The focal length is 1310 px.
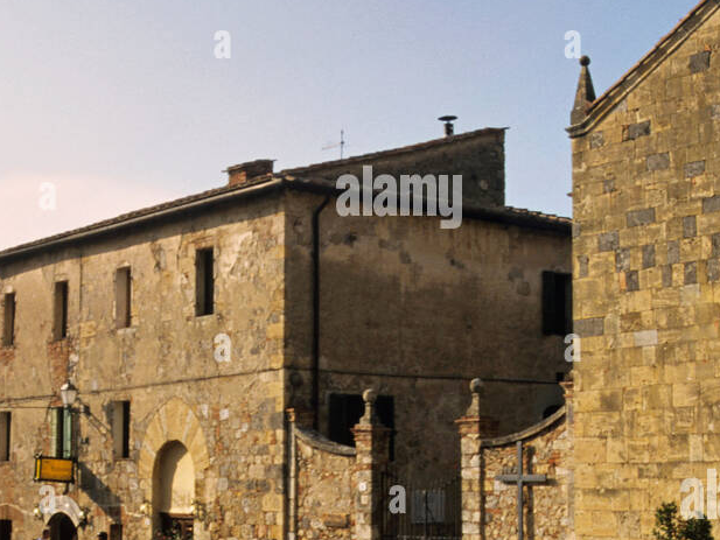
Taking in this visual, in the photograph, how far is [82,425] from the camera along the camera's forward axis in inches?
1163

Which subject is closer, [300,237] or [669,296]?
[669,296]

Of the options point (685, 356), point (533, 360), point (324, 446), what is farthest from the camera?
point (533, 360)

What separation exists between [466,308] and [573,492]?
8.13 meters

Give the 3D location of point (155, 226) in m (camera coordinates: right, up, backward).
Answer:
(-4.31, 0.91, -27.90)

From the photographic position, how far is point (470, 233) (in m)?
26.8

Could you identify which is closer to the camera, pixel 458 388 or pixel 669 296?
pixel 669 296

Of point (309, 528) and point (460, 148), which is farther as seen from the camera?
point (460, 148)

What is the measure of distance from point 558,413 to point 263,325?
720 cm

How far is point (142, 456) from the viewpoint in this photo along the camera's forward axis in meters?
27.3

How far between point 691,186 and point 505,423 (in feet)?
31.3

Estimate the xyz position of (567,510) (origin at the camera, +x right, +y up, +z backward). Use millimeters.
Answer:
(3012, -3485, -19031)

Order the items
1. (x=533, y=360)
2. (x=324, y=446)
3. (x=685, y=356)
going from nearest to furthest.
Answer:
(x=685, y=356) → (x=324, y=446) → (x=533, y=360)

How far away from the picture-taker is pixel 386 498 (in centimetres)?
2222

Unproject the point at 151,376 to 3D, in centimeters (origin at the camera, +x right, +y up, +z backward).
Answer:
(-434, -221, -2753)

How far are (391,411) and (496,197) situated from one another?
5.71 meters

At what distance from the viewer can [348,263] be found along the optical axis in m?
25.1

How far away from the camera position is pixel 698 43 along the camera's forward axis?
1805 cm

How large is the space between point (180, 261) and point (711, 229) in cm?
1275

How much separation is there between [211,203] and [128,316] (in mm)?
4172

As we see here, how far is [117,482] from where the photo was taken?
28058 millimetres

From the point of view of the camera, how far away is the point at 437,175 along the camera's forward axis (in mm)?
26831

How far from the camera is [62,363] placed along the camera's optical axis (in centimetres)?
3061
